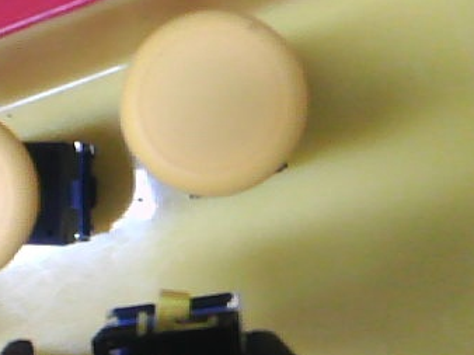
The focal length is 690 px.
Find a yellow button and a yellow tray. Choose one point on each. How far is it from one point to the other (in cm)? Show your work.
Yellow button: pixel (216, 93), depth ≈ 13.8 cm
Yellow tray: pixel (415, 253), depth ≈ 20.7 cm
Difference across the image ≈ 7.7 cm
Depth difference = 20.7 - 13.8 = 6.9 cm
Total distance = √(difference across the image² + depth difference²) = √(7.7² + 6.9²) = 10.3 cm
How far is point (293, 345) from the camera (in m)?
0.213
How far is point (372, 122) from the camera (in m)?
0.208
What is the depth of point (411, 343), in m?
0.207
